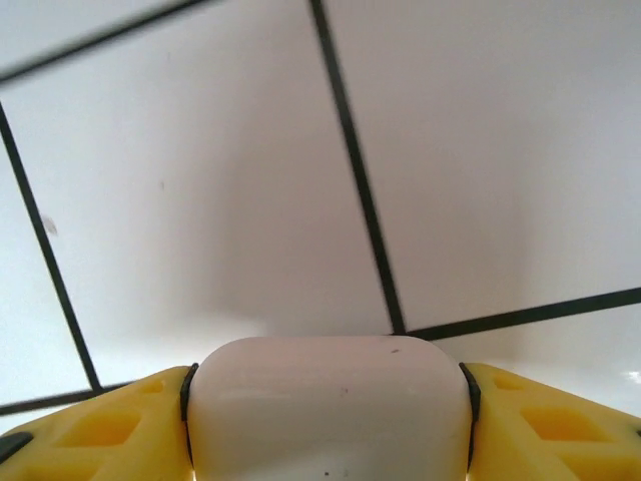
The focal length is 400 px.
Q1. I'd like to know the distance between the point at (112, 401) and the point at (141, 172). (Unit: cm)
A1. They're about 6.4cm apart.

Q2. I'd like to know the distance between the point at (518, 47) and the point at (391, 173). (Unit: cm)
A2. They're about 4.1cm apart.

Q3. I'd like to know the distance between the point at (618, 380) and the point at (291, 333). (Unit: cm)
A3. They're about 8.5cm apart.

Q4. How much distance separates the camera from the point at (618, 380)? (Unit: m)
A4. Looks like 0.099m.

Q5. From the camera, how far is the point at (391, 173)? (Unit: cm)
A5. The point at (391, 173) sits about 10.1cm away.

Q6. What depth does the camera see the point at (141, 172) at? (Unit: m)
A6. I'd estimate 0.113m.

